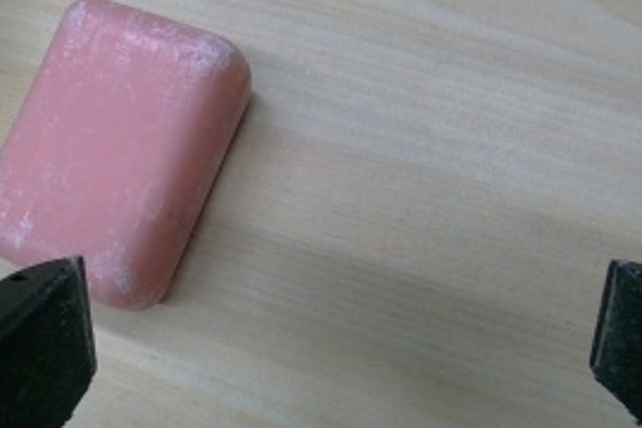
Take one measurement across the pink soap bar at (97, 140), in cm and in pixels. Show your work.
True size ≈ 5.4 cm
Edge pixels: (24, 107), (208, 190)
Size in the image = sqrt((208 - 24)^2 + (190 - 107)^2) = 202 px
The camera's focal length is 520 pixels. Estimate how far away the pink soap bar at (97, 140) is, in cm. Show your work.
Distance from the camera = focal length * true size / size in the image = 520 * 5.4 / 202 = 13.9 cm
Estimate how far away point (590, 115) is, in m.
0.141
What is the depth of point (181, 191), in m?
0.134
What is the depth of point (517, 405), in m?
0.134
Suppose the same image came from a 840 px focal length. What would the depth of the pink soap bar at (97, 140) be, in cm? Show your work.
Distance from the camera = focal length * true size / size in the image = 840 * 5.4 / 202 = 22.5 cm
